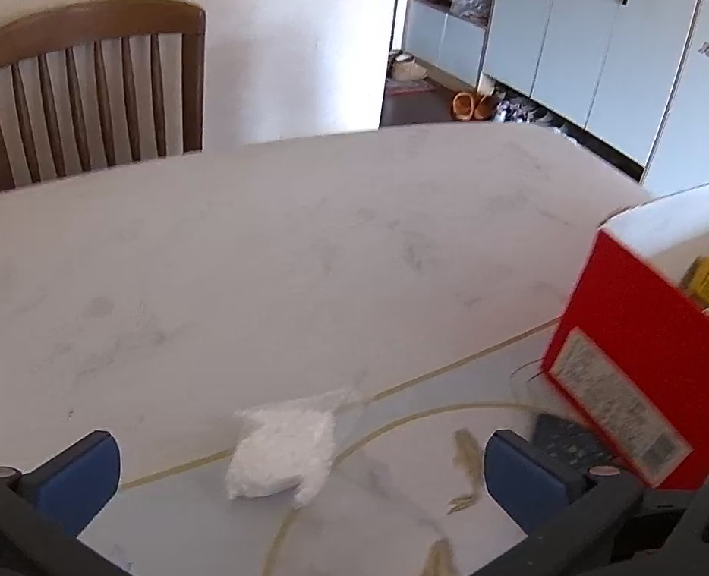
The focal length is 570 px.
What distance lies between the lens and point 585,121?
2.229 metres

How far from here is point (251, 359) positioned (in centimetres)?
32.3

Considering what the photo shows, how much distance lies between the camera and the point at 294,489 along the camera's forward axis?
0.261m

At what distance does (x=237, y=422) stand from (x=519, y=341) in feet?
0.624

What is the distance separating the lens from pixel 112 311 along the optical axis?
1.102 ft

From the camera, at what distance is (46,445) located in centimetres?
25.5

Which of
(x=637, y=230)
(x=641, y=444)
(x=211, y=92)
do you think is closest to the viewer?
(x=641, y=444)

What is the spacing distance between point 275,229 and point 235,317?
0.324ft

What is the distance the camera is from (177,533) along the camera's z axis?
0.234 m

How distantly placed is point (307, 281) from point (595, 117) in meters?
2.204

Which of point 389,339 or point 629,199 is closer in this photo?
point 389,339

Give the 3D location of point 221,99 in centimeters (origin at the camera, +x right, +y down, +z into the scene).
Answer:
(-28.8, -41.8, 118.5)

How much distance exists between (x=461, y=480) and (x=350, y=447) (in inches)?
2.40

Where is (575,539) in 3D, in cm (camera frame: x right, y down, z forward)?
(3.4, 3.7, 7.5)

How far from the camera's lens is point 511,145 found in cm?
59.7

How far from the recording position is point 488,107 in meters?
2.587

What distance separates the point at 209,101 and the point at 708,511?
1.239 m

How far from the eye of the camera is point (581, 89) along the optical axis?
218.5cm

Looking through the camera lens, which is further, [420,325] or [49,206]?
[49,206]

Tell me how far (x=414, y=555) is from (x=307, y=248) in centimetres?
23.4

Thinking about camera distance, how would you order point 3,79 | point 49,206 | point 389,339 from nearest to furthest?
1. point 389,339
2. point 49,206
3. point 3,79

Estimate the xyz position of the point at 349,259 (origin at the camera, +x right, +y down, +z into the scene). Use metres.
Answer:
(-0.003, -0.021, 0.405)
